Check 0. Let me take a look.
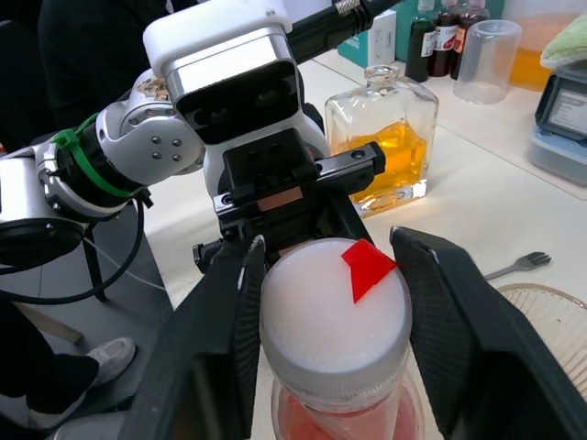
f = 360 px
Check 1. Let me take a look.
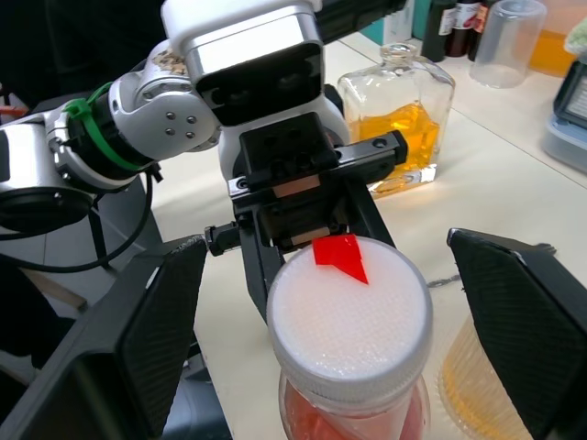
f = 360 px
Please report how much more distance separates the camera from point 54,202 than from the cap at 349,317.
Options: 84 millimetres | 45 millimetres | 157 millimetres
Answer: 157 millimetres
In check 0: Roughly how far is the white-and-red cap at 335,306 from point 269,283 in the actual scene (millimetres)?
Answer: 17 millimetres
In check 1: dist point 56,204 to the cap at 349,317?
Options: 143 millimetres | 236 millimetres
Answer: 236 millimetres
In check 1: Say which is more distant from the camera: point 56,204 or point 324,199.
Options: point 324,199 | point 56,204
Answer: point 56,204
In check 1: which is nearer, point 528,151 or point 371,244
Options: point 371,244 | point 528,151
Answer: point 371,244
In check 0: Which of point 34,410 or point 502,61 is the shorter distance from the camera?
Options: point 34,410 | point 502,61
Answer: point 502,61
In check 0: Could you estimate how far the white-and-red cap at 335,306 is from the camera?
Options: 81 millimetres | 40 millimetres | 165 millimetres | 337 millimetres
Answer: 81 millimetres
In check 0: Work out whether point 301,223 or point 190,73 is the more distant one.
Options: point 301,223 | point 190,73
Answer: point 301,223
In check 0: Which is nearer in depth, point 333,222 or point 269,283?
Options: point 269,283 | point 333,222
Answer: point 269,283
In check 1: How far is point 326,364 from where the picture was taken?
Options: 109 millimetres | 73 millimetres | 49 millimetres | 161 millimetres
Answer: 73 millimetres
